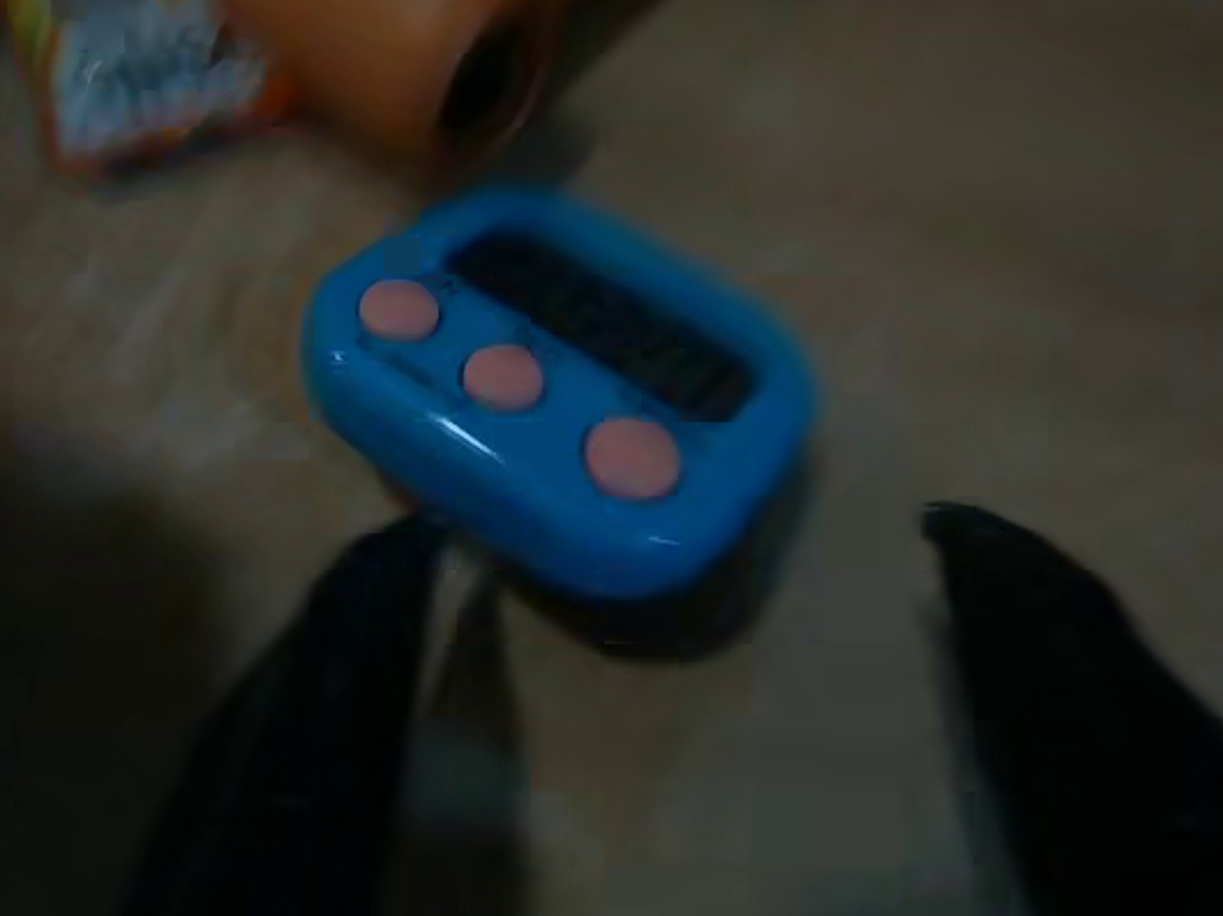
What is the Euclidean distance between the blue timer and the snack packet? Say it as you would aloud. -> Twelve centimetres
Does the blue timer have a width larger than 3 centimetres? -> Yes
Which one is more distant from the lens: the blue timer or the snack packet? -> The snack packet
